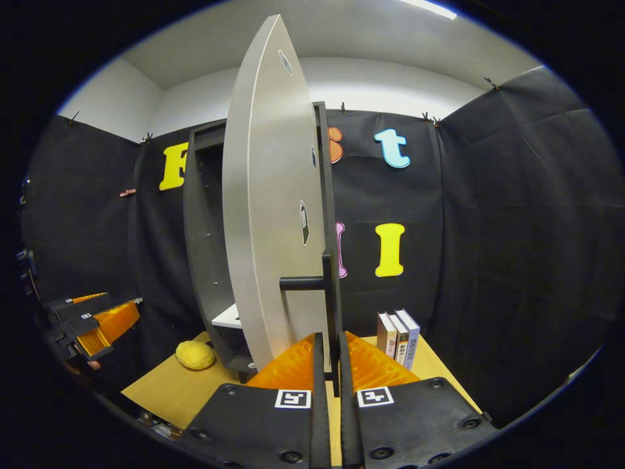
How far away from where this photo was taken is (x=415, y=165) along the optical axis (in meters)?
0.957

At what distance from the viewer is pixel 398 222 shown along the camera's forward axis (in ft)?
3.197

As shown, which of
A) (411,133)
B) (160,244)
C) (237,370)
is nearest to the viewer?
(237,370)

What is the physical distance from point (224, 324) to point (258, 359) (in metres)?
0.453

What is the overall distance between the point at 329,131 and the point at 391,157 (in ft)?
1.153

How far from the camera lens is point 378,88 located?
0.978 m

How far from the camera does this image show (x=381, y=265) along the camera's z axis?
0.989 m

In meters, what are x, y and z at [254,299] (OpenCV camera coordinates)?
(-0.031, 0.039, 0.104)

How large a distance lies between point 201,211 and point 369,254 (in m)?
0.775

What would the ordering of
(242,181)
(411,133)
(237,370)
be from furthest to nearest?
1. (411,133)
2. (237,370)
3. (242,181)

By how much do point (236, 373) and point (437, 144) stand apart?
1593mm

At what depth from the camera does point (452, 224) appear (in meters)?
0.886

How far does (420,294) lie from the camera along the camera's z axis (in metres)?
0.987

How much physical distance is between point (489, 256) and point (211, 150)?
42.49 inches

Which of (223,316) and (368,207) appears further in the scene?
(368,207)

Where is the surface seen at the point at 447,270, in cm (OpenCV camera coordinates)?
(70.8, 21.3, 91.9)

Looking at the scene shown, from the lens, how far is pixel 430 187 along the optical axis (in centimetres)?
96.0

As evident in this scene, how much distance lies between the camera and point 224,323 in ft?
1.541

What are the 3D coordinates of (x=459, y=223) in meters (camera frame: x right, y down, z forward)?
(0.713, -0.069, 0.837)

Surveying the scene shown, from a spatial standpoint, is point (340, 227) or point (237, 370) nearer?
point (237, 370)

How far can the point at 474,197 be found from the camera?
0.719m

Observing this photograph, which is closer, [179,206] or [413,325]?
[413,325]

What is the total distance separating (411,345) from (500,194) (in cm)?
71.6
